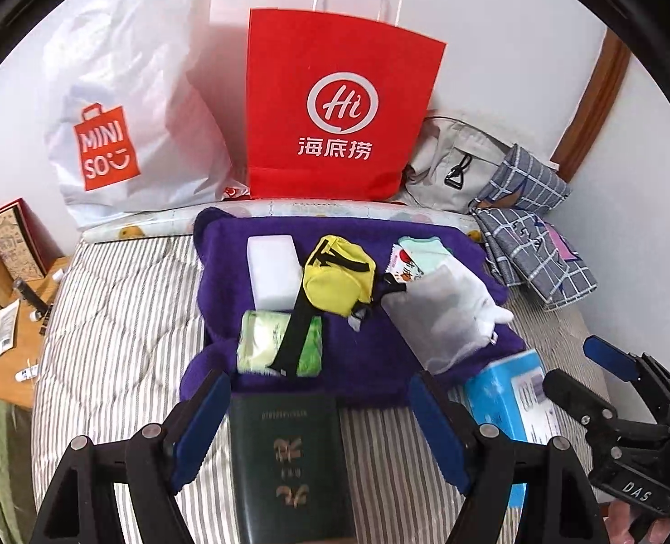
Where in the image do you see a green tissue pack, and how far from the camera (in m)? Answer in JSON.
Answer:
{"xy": [261, 342], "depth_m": 0.229}

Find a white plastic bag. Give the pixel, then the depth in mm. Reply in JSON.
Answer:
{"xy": [134, 122], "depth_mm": 198}

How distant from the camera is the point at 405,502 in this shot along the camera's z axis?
0.186 metres

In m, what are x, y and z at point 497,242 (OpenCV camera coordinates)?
(0.246, -0.050, 0.372)

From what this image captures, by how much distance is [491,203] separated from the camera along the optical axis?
0.403 m

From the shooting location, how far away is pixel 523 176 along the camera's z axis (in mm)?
357

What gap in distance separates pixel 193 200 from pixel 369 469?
0.361m

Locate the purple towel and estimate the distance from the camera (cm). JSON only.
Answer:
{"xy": [370, 362], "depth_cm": 26.5}

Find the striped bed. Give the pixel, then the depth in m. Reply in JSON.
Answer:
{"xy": [112, 349], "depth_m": 0.217}

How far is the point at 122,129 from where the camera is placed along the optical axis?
197mm

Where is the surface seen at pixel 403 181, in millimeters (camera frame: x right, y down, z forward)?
(126, -167, 484)

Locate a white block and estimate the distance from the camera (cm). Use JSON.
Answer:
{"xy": [275, 272], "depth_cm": 27.2}

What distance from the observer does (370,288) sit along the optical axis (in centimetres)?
27.1

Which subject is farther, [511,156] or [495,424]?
[511,156]

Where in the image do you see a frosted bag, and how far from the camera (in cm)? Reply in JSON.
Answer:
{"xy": [443, 321], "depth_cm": 29.0}

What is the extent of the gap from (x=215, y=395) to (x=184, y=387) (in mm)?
139

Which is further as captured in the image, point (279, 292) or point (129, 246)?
point (129, 246)

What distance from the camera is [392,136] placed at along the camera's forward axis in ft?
1.109

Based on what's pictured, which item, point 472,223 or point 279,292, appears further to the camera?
point 472,223

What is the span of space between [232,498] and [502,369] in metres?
0.277

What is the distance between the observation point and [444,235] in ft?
1.229

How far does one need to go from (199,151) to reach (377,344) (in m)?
0.302

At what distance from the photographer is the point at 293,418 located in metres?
0.168
